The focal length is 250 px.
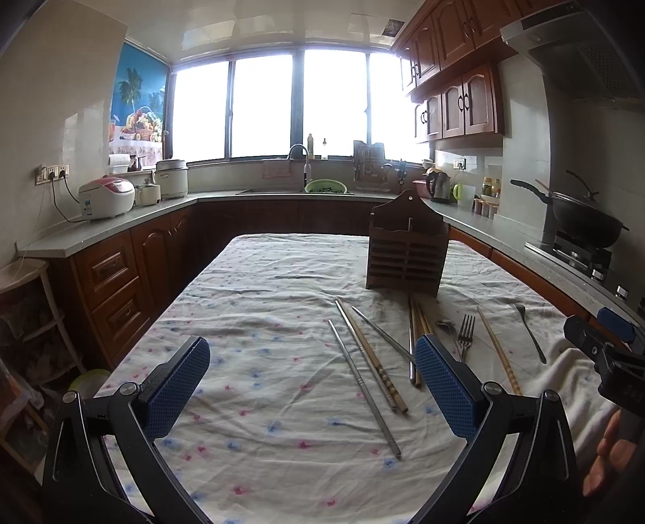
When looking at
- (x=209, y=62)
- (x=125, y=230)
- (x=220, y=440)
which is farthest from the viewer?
(x=209, y=62)

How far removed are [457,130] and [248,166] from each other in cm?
166.8

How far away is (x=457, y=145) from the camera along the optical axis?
150.5 centimetres

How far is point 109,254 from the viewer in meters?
0.777

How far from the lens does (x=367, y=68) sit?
179.5 cm

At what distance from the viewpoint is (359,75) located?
185.0cm

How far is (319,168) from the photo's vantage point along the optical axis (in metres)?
1.971

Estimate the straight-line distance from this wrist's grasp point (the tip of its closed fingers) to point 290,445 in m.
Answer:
0.127

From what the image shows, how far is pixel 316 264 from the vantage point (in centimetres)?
56.5

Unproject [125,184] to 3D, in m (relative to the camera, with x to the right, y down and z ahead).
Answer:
(-0.989, -0.428, 1.015)

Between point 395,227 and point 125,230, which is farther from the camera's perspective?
point 125,230

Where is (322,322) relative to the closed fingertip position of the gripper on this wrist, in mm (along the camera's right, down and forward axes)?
(17, 49, 224)

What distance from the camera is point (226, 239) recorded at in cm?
165.8

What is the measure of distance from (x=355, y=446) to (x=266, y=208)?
5.035 ft

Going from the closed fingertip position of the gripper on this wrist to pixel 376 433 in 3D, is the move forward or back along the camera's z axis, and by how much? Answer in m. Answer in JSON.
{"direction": "forward", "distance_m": 0.051}

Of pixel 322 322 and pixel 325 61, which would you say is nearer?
pixel 322 322

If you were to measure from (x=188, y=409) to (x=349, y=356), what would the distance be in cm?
19.1

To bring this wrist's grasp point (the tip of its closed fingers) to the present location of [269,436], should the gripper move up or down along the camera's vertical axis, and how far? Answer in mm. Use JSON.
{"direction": "down", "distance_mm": 116}

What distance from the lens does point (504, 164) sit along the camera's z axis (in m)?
0.876

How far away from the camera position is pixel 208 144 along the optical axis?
2.105m

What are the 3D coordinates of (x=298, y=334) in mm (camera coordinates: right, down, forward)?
(-15, 94, 327)

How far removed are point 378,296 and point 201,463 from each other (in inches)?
14.41

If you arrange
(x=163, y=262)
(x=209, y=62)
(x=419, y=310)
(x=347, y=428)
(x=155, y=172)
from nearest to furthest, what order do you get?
1. (x=347, y=428)
2. (x=419, y=310)
3. (x=163, y=262)
4. (x=155, y=172)
5. (x=209, y=62)

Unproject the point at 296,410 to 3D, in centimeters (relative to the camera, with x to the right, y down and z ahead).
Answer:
(-1.3, 14.0, 20.9)

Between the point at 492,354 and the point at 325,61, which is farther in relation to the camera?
the point at 325,61

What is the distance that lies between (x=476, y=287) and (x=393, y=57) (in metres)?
2.472

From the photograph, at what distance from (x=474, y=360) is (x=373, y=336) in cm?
14.7
